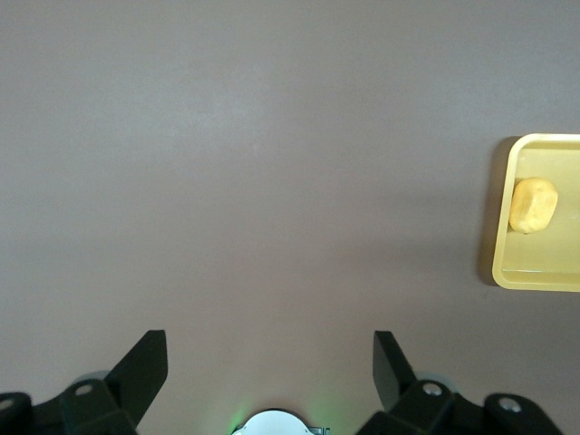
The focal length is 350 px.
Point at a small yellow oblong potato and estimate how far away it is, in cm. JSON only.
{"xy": [535, 199], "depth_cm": 55.5}
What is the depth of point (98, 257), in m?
0.67
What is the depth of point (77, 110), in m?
0.62
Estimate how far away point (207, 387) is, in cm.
70.8
